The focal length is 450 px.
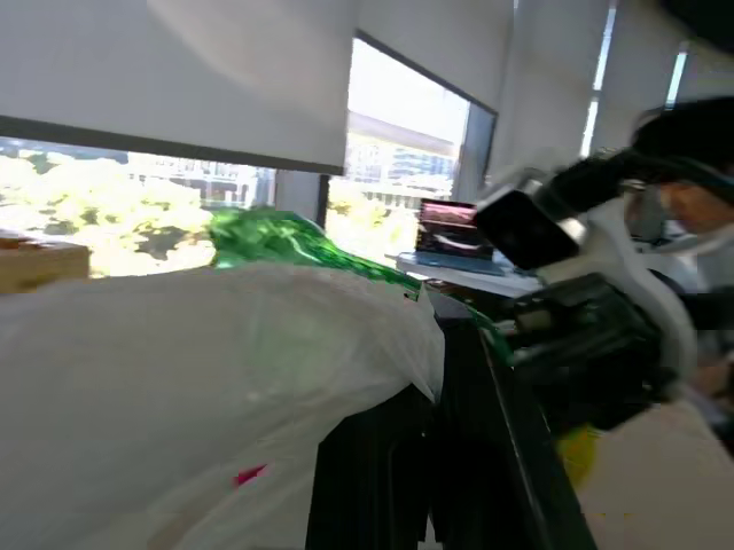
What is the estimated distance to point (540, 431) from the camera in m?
0.063

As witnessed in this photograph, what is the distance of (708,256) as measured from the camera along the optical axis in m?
0.187

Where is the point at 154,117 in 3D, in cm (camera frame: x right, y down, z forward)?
(-41.9, -31.4, 87.3)

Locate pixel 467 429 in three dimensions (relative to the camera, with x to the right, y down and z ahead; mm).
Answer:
(14, 21, 63)

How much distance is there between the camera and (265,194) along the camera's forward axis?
1200 mm

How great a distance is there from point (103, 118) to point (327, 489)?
0.947 metres

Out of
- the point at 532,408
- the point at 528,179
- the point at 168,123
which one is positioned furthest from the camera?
the point at 168,123

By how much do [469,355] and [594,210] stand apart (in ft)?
0.453

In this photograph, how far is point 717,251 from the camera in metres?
0.187

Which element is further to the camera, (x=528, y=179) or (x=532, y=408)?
(x=528, y=179)

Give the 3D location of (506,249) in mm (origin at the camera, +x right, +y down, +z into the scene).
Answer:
(63, -13, 204)

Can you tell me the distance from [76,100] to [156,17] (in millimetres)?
219

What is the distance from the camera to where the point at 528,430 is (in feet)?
0.204

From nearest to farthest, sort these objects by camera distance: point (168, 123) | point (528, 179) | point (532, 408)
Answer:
point (532, 408), point (528, 179), point (168, 123)

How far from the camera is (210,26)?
0.904 m

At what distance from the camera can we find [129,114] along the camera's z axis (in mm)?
840

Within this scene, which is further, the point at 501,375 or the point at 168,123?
the point at 168,123

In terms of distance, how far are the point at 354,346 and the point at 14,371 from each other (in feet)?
0.359

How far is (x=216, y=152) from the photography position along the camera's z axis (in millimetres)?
982

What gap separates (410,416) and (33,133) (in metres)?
0.919

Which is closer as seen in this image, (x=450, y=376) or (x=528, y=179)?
(x=450, y=376)

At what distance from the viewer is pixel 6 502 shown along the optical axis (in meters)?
0.094

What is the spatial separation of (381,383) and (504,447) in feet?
0.067
